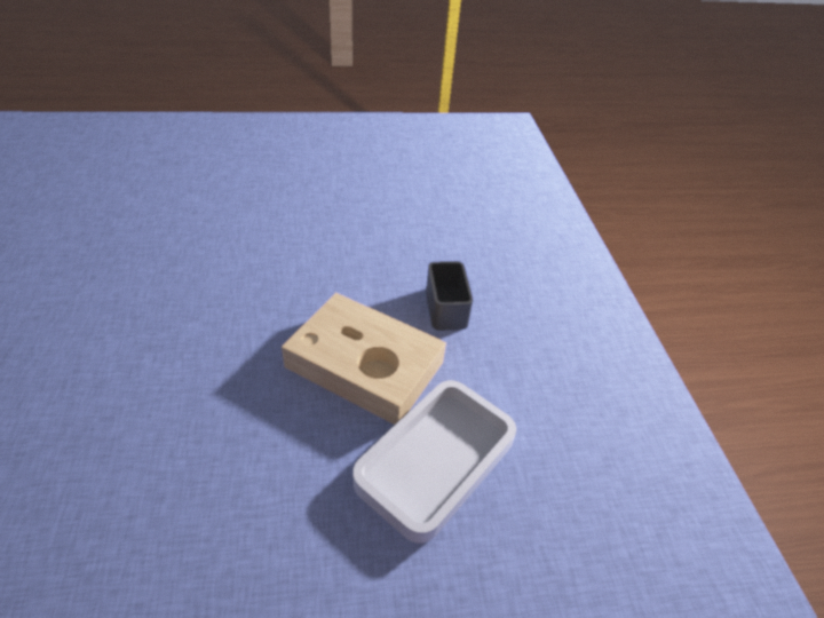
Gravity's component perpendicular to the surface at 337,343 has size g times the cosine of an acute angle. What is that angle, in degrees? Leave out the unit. 0
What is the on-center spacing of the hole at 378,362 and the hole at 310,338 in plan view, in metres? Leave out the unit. 0.076
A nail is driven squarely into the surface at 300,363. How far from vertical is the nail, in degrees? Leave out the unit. 89
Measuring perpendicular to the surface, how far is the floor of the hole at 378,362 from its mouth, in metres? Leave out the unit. 0.022
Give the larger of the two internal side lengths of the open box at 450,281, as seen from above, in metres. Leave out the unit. 0.067
